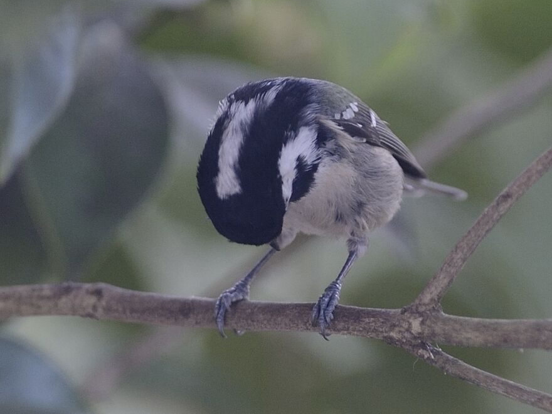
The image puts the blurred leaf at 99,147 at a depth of 0.368 metres.
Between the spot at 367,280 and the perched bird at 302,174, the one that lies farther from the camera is the spot at 367,280.
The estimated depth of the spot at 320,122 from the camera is 0.292 metres.
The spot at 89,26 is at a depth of 0.404 metres.
